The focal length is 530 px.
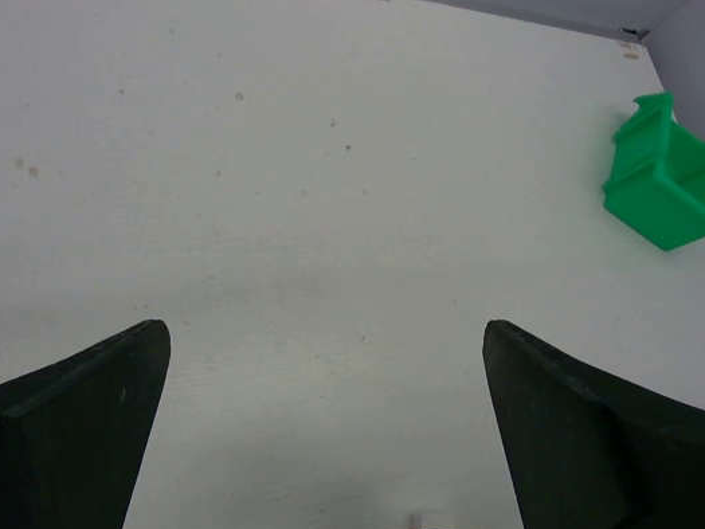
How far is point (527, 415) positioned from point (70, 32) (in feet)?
1.542

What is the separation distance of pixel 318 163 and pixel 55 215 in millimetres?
219

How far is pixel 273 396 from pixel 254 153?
20.8 cm

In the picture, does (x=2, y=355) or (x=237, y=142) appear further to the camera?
(x=237, y=142)

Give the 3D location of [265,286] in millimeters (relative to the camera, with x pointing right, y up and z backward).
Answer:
(-69, -18, -416)

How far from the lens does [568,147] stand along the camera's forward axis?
2.077 feet

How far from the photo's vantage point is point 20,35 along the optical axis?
409mm

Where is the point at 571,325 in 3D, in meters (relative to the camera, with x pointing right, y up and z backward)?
(0.225, -0.063, -0.535)

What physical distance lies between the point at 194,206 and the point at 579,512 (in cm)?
37.8

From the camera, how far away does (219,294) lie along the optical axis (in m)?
0.399

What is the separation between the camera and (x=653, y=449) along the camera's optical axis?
0.066 m

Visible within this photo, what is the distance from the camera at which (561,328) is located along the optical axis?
0.529m

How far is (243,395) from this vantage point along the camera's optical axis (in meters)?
0.379

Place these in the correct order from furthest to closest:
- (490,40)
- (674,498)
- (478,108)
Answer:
1. (490,40)
2. (478,108)
3. (674,498)

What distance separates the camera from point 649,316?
58.8cm

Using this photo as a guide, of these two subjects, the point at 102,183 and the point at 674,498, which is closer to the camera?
the point at 674,498

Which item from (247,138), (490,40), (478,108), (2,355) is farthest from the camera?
(490,40)

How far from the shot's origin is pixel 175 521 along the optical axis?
33.3 cm

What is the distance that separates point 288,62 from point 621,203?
404 millimetres

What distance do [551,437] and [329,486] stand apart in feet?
1.038

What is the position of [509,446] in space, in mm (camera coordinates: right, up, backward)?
(38, -45, -127)

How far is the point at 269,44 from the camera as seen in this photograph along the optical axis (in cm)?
50.4

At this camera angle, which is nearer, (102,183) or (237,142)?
(102,183)
